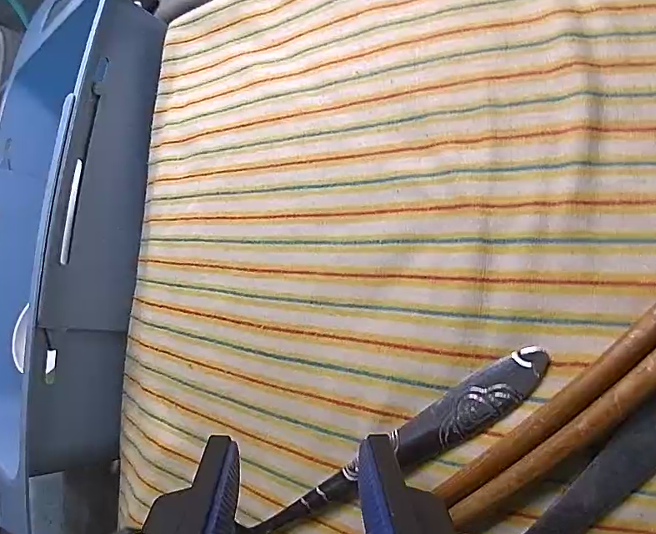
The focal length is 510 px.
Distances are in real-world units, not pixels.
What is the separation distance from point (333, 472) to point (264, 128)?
122 millimetres

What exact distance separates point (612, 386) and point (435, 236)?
6.0 centimetres

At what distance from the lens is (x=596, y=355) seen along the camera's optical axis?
0.10 meters

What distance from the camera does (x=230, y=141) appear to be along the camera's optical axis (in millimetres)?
198

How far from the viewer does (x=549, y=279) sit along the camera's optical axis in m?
0.11

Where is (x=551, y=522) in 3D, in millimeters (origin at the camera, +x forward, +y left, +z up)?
(98, -52, -56)

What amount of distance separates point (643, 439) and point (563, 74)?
0.09 meters

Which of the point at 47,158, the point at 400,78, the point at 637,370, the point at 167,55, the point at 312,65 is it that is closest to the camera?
the point at 637,370

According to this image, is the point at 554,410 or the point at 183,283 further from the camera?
the point at 183,283

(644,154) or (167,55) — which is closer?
(644,154)

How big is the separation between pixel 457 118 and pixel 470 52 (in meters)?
0.02

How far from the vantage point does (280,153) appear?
17.8 centimetres

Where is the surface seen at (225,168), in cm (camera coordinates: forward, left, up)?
(19.7, 4.0, 3.9)

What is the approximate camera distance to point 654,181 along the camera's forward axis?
0.10 m

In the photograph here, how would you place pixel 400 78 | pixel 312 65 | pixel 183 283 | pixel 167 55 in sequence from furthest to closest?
pixel 167 55, pixel 183 283, pixel 312 65, pixel 400 78

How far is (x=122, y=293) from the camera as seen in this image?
0.23 m

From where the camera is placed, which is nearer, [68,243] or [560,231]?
[560,231]

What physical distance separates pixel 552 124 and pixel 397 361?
0.07 meters

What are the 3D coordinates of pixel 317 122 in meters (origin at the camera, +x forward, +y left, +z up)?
(0.169, 0.003, 0.049)

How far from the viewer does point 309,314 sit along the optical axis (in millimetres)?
158

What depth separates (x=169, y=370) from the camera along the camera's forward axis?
19.7 centimetres

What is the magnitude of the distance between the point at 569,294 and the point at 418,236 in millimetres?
45

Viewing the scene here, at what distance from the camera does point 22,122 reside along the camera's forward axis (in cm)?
33.1
